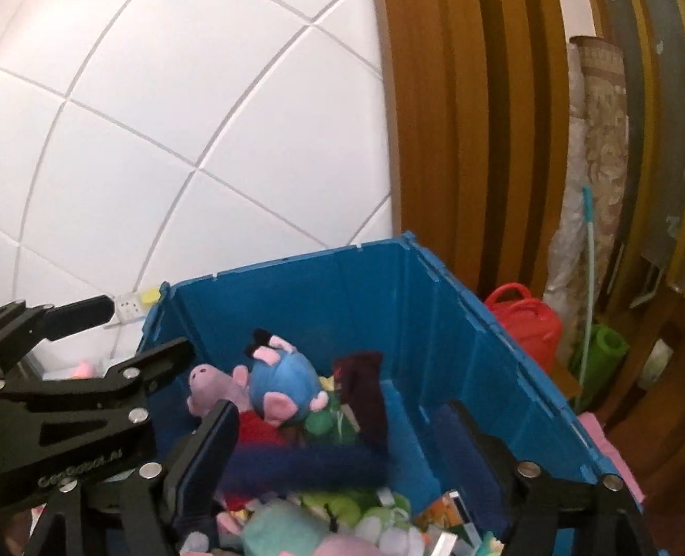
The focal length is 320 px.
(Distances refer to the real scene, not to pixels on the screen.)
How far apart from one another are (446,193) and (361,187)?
0.659 ft

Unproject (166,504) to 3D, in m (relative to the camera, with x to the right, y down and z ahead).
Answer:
(-0.045, 0.055, 0.056)

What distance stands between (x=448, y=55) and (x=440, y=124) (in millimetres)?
160

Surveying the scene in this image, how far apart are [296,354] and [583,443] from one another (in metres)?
0.34

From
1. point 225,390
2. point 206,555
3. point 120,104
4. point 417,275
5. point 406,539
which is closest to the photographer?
point 206,555

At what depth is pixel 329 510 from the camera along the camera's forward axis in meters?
0.30

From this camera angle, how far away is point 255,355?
1.330 ft

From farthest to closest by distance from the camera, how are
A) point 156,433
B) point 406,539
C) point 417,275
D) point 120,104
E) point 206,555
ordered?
point 120,104, point 417,275, point 156,433, point 406,539, point 206,555

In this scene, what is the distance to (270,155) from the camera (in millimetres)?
669

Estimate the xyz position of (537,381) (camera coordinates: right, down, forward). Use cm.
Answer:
(16.5, 8.2, 22.2)

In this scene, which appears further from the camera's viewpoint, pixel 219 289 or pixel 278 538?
pixel 219 289

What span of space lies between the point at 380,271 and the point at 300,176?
0.33 metres

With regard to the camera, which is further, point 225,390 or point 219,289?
point 219,289

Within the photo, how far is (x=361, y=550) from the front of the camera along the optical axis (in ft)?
0.74

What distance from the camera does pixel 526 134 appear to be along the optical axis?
0.60 metres

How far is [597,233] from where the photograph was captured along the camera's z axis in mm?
756

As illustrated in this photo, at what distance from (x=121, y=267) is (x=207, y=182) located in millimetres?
318

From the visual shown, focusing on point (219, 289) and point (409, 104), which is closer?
point (219, 289)

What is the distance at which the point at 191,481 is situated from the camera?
0.214 ft

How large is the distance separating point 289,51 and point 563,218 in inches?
32.20

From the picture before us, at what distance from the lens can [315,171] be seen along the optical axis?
0.71 metres

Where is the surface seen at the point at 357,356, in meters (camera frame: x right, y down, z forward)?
(0.026, 0.136, 0.549)

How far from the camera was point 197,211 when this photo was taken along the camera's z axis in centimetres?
68.2
